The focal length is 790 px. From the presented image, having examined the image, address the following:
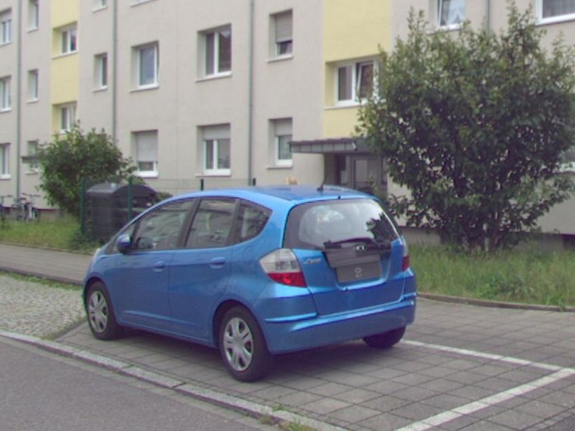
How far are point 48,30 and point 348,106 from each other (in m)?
16.9

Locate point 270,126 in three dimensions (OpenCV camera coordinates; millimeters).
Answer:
(-418, -2274, 21155)

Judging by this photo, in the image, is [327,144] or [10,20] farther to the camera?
[10,20]

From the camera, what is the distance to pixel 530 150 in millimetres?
11715

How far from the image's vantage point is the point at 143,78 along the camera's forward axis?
88.8 ft

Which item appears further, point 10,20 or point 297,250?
point 10,20

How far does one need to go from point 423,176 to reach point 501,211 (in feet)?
4.97

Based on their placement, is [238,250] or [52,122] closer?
[238,250]

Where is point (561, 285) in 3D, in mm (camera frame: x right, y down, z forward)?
(3348, 858, 9402)

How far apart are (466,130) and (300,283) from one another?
21.0 feet

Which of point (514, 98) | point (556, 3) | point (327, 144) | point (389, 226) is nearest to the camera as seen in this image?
point (389, 226)

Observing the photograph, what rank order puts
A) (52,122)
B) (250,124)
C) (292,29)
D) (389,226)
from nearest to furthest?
(389,226) → (292,29) → (250,124) → (52,122)

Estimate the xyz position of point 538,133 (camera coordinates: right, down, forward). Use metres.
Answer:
(3.70, -1.18, 11.30)

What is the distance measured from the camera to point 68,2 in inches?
1196

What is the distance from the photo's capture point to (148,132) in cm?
2598

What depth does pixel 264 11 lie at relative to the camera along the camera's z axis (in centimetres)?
2112

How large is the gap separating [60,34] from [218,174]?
12044 millimetres

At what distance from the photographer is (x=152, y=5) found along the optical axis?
84.1 ft

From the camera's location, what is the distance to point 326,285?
6.23m

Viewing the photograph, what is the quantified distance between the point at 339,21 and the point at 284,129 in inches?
133

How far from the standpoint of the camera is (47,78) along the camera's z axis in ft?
105

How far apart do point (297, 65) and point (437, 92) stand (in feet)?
29.2

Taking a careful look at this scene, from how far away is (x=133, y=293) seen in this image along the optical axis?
25.7ft
